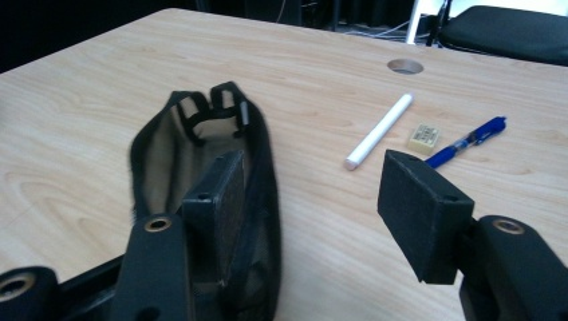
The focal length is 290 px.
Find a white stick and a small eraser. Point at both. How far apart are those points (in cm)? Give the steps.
White stick: pixel (378, 130), depth ≈ 29.5 cm
Small eraser: pixel (423, 134), depth ≈ 28.5 cm
Offset in the image plane ≈ 4.2 cm
Depth offset = 29.5 - 28.5 = 1.0 cm
Distance = sqrt(offset in the image plane^2 + depth offset^2) = sqrt(4.2^2 + 1.0^2) = 4.3 cm
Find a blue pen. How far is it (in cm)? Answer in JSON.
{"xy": [470, 141], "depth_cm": 28.1}
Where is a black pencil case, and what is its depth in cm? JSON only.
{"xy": [202, 141], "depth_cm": 30.5}
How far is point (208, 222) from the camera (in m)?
0.071
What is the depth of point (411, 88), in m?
0.371
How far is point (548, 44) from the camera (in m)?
0.816
